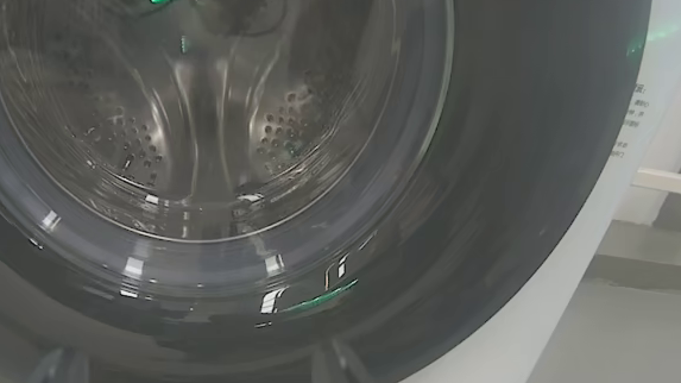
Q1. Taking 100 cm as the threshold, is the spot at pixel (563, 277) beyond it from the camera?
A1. No

